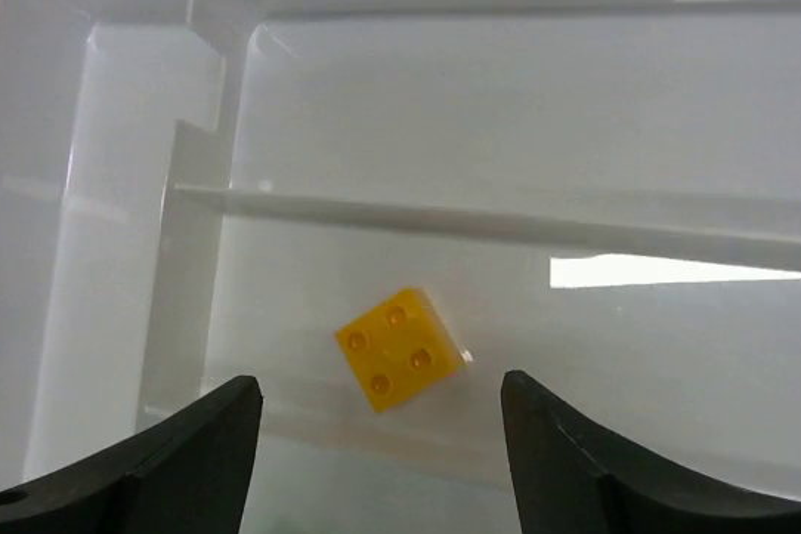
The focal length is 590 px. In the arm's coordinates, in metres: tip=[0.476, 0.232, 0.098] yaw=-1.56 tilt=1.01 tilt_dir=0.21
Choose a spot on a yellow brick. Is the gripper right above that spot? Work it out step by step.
Yellow brick: pixel (395, 348)
Where the gripper would land: (423, 383)
Error right in the image ≈ -0.009 m
Error up in the image ≈ 0.011 m
Image right, in the arm's axes = (cos(yaw), sin(yaw)) = (cos(-1.56), sin(-1.56)) = (0.011, -1.000)
Image up, in the arm's axes = (-sin(yaw), cos(yaw)) = (1.000, 0.011)
Move = error right × image right + error up × image up = -0.009 × (0.011, -1.000) + 0.011 × (1.000, 0.011) = (0.011, 0.009) m
Target = tip + move = (0.476, 0.232) + (0.011, 0.009) = (0.487, 0.241) m
Length of the move = √(0.011² + 0.009²) = 0.014 m
Lined up (within 0.02 m)? 0.014 < 0.02, so yes
